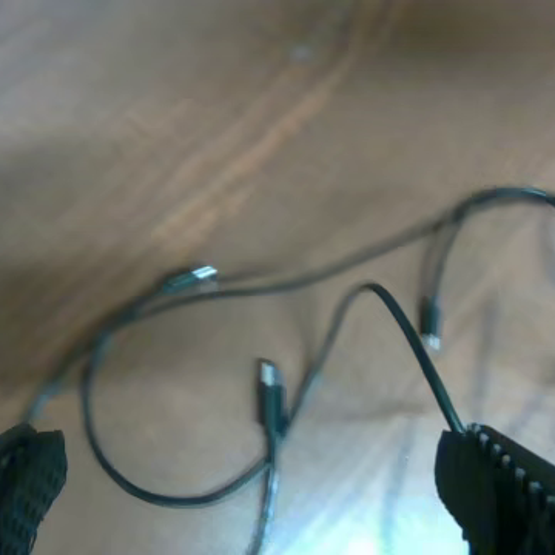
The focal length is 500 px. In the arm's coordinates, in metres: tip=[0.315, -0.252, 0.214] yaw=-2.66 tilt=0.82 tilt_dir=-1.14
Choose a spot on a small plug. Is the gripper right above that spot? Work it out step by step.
Small plug: pixel (429, 309)
Spot straight below the gripper: (226, 464)
Error right in the picture ≈ 0.136 m
Error up in the picture ≈ 0.102 m
Picture right, in the arm's axes = (cos(yaw), sin(yaw)) = (cos(-2.66), sin(-2.66)) = (-0.886, -0.463)
Picture up, in the arm's axes = (-sin(yaw), cos(yaw)) = (0.463, -0.886)
Move = error right × picture right + error up × picture up = 0.136 × (-0.886, -0.463) + 0.102 × (0.463, -0.886) = (-0.073, -0.153) m
Goal = tip + move = (0.315, -0.252) + (-0.073, -0.153) = (0.242, -0.405) m
Distance to move = √((-0.073)² + (-0.153)²) = 0.170 m
Lined up (within 0.02 m)? 0.170 ≥ 0.02, so no
